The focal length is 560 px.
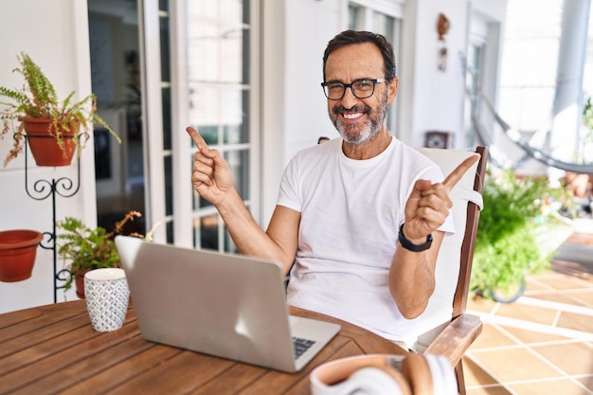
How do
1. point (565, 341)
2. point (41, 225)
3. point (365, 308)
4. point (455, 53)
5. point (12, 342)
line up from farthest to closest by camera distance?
point (455, 53) → point (565, 341) → point (41, 225) → point (365, 308) → point (12, 342)

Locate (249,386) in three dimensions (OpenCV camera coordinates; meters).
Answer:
(-0.07, 0.29, 0.84)

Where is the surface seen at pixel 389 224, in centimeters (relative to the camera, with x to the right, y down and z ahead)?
(24, 7, 144)

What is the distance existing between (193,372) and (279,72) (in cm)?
244

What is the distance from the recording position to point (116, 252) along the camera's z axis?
1963 millimetres

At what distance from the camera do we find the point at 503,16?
21.6 feet

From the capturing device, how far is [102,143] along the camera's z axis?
16.6 ft

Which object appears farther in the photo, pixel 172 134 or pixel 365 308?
pixel 172 134

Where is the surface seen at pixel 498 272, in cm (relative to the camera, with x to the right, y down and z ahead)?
(114, 42, 313)

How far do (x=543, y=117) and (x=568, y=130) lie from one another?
3.24 metres

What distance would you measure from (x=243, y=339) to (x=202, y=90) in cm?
216

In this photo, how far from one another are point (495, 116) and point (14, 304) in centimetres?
454

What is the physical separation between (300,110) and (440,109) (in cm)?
248

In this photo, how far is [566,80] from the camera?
16.7 ft

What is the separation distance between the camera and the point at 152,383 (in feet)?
2.82

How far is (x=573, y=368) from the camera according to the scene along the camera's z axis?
2.46 metres

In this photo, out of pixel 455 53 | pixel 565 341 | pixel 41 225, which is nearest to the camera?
pixel 41 225

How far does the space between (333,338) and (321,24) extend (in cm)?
273

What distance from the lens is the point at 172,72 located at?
268 cm

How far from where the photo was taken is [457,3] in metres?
5.35

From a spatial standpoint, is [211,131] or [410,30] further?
[410,30]

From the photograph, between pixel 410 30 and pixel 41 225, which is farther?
pixel 410 30

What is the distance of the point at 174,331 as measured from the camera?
3.12 feet
